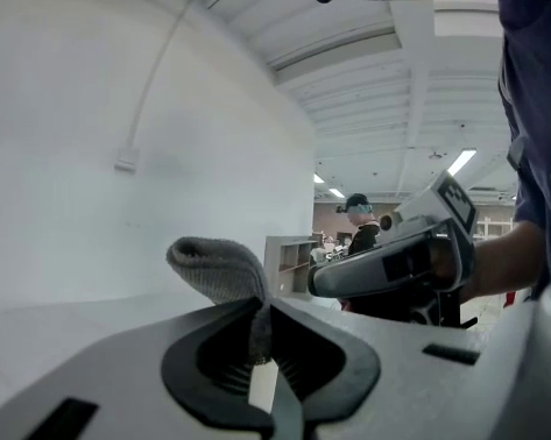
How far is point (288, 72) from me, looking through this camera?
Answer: Roughly 127.3 cm from the viewpoint.
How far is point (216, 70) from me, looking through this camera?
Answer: Roughly 84.3 cm from the viewpoint.
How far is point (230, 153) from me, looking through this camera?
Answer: Roughly 100.5 cm from the viewpoint.
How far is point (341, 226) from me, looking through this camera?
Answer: Roughly 502.1 cm from the viewpoint.
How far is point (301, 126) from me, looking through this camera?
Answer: Roughly 182.4 cm from the viewpoint.
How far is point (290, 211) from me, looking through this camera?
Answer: Roughly 165.1 cm from the viewpoint.
